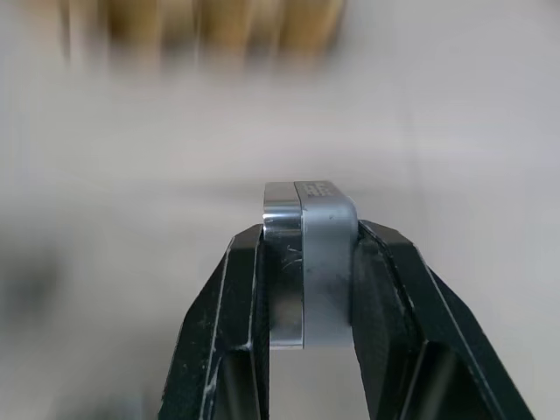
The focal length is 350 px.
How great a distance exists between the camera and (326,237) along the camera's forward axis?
83 mm

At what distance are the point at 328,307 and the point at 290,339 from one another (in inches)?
0.51

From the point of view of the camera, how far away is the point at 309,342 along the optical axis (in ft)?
0.292

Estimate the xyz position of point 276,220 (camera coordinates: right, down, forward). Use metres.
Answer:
(0.000, 0.003, 0.084)

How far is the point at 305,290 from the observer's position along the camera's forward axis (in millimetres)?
86

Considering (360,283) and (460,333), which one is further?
(360,283)

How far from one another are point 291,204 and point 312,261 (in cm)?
1.5

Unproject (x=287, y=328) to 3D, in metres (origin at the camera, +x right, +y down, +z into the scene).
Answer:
(0.003, 0.030, 0.088)

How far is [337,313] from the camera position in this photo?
8.7 centimetres

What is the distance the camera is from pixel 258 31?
18.3 centimetres

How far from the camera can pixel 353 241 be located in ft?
0.271

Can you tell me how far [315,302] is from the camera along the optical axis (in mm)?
86

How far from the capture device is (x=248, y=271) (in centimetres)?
7.0

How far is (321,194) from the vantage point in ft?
0.296

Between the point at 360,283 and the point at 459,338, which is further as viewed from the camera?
the point at 360,283

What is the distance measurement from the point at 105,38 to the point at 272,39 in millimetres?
86

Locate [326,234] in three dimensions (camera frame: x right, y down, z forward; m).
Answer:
(0.012, 0.006, 0.083)

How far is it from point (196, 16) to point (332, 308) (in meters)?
0.164

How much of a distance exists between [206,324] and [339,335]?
0.041 metres
